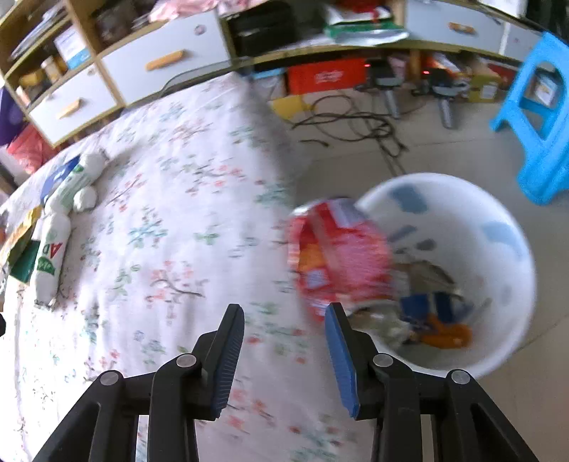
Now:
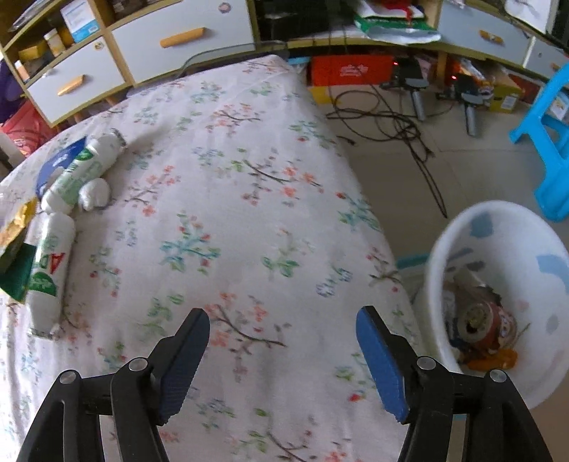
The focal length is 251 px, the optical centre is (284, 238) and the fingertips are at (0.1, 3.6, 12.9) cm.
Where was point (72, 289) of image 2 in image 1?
[66, 271]
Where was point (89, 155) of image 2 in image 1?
[81, 169]
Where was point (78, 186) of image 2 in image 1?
[72, 193]
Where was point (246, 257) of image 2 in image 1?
[184, 233]
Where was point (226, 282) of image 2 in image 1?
[169, 253]
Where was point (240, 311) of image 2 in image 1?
[176, 272]
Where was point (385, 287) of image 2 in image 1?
[287, 249]
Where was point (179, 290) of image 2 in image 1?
[138, 262]
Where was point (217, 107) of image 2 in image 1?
[179, 123]
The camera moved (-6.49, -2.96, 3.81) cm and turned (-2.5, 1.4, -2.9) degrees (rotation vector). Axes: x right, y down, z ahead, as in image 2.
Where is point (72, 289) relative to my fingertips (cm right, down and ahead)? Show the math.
Match in image 1: (66, 271)
Lens distortion: too large to triangulate
Depth by eye ≈ 16.3 cm
Right of the camera ≈ -19.0 cm
Down from the camera ≈ 4.7 cm
From the fingertips = (right, down, depth) - fingertips = (-19.0, 4.7, 16.3) - (0.1, 3.6, 12.9) = (-19.1, 1.1, 3.4) cm
Would closing now pinch that exact spot? no
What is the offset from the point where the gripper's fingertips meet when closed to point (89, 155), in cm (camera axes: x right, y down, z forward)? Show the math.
Match in image 1: (81, 169)
Lens distortion: too large to triangulate
Depth by eye ≈ 19.0 cm
Right of the camera ≈ -20.0 cm
Down from the camera ≈ -8.4 cm
From the fingertips = (right, down, depth) - fingertips = (-20.0, -8.4, 19.0) - (0.1, 3.6, 12.9) = (-20.1, -12.0, 6.1) cm
Would closing now pinch that exact spot? no
